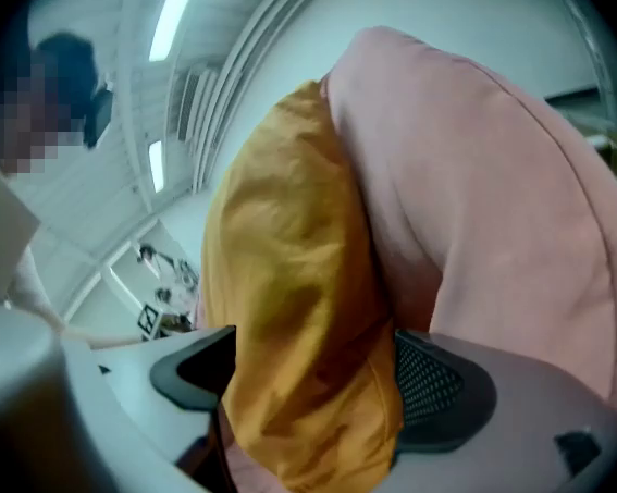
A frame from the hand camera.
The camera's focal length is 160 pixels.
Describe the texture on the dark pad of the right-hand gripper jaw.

A fine grid of small bumps or dots

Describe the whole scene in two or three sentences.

A wide-angle view from a gripper shows its two pale jaws with dark pads on either side of a mustard-yellow fabric item, with a big pink one beside it. A person with a blurred-out face is at the left edge, and more people appear in the background. The room has pale walls and a white ceiling with bright strip lights.

Check whether the distance from the camera to the pillow at pixel column 303, row 339 is below 7 cm. Return JSON.

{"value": false}

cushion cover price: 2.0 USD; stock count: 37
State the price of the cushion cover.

2.0 USD

In terms of distance from the camera, does pixel column 210, row 148 exceed pixel column 241, row 204? Return JSON.

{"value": true}

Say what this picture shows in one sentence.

A gripper with dark-padded jaws is around a yellow, cushion-like fabric item, next to a larger pink one.

Judge whether pixel column 162, row 244 lies more than 500 cm away from the camera. Return JSON.

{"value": false}

